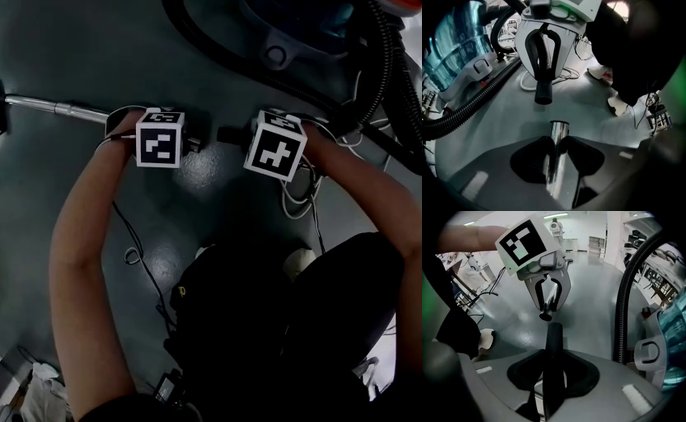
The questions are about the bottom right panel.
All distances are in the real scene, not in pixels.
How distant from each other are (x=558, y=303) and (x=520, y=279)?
4.24 inches

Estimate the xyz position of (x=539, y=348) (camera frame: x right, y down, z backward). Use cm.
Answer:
(-4.5, 9.6, -17.6)

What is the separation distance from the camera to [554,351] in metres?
0.10

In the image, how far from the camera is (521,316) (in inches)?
10.28

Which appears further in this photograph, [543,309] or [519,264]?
[543,309]

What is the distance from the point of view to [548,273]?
0.11m

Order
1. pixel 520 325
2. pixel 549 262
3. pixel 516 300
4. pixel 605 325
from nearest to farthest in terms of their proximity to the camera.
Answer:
pixel 549 262 < pixel 605 325 < pixel 520 325 < pixel 516 300

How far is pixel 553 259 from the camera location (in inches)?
2.88

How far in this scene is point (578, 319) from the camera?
0.21 meters

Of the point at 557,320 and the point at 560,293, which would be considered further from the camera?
the point at 557,320

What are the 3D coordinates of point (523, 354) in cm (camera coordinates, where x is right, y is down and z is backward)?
(-4.1, 5.2, -7.3)

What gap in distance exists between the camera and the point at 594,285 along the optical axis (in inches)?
11.97

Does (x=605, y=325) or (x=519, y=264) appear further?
(x=605, y=325)

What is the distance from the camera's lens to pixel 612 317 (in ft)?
0.61

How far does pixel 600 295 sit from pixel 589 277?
0.21 meters

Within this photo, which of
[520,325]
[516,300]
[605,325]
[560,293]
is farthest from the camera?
[516,300]

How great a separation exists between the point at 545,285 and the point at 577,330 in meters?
0.33

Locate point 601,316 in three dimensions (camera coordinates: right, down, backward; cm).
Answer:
(17.0, 0.0, -19.6)

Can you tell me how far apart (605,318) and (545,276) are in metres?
0.23

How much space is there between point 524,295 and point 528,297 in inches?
1.73

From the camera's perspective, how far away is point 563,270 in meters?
0.11

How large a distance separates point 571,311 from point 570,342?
4.47 inches

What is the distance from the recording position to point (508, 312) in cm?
29.6
